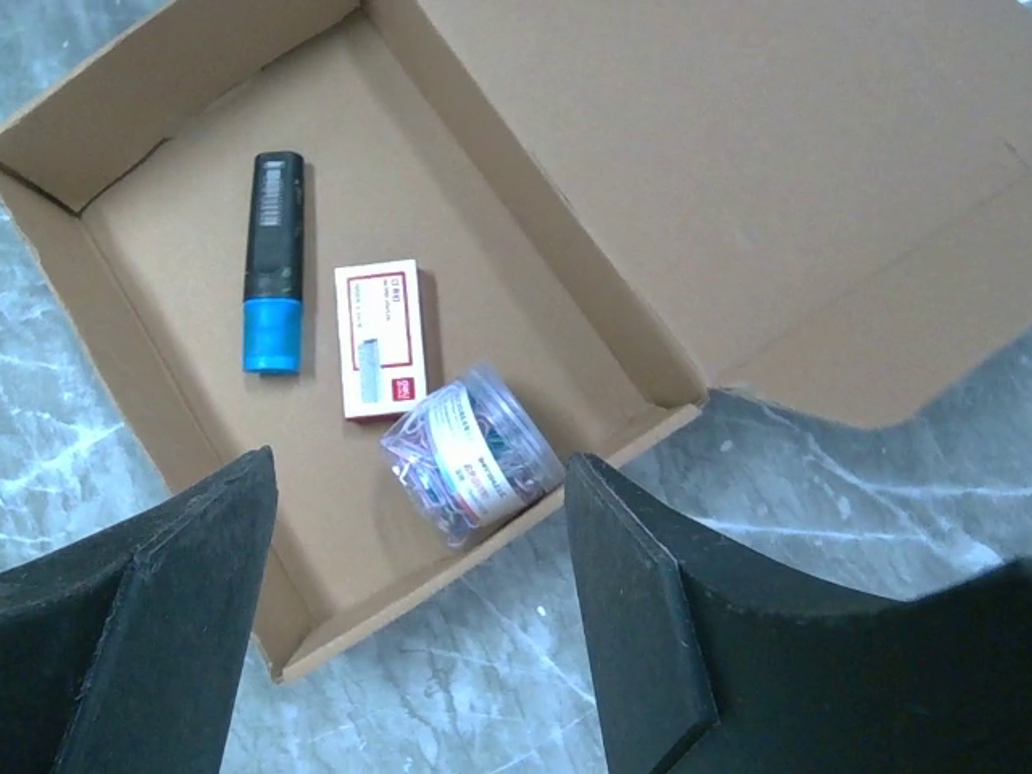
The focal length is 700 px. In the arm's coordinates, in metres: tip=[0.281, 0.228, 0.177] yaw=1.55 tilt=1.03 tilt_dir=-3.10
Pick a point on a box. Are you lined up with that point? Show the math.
Box: at (381, 334)
Where the gripper would land if lowered vertically: (466, 482)
Error right in the picture ≈ -0.040 m
Error up in the picture ≈ 0.065 m
Picture right, in the arm's axes = (cos(yaw), sin(yaw)) = (cos(1.55), sin(1.55)) = (0.021, 1.000)
Picture up, in the arm's axes = (-sin(yaw), cos(yaw)) = (-1.000, 0.021)
Move = error right * picture right + error up * picture up = -0.040 * (0.021, 1.000) + 0.065 * (-1.000, 0.021) = (-0.066, -0.039) m
New position = tip + move = (0.281, 0.228) + (-0.066, -0.039) = (0.215, 0.189) m
Distance to move = sqrt((-0.066)^2 + (-0.039)^2) = 0.077 m
Lined up (within 0.02 m)? 0.077 >= 0.02, so no
